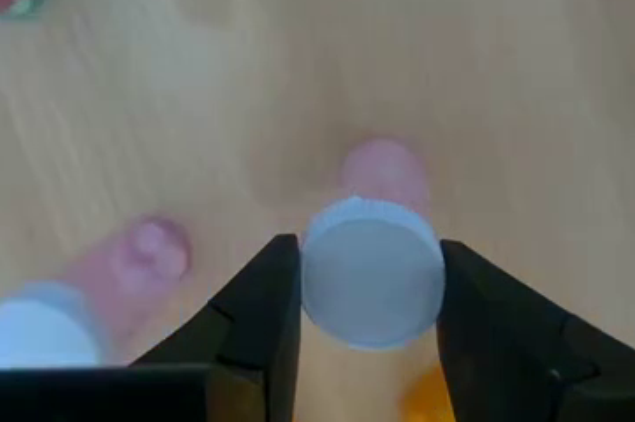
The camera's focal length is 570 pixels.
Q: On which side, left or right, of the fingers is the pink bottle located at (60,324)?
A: Left
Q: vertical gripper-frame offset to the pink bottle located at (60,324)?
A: Down 0.009m
